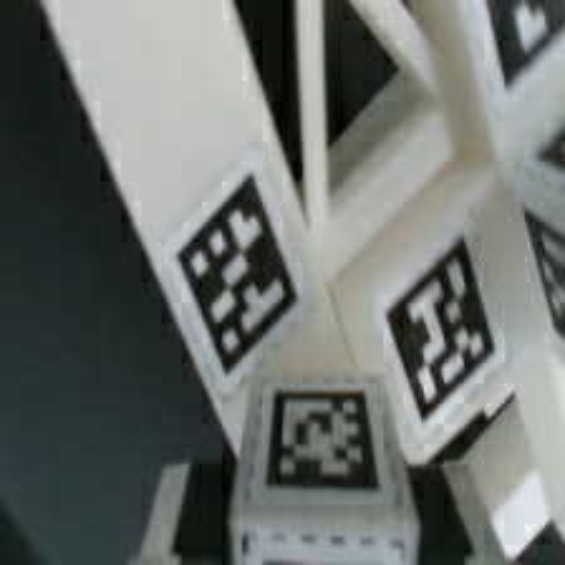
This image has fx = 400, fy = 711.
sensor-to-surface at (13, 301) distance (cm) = 18.7
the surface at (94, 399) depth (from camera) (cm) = 19.9
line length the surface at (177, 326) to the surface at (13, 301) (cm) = 7.5
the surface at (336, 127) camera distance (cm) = 18.0
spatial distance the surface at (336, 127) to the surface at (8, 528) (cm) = 20.7
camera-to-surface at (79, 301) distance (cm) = 18.9
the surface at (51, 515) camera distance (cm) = 21.1
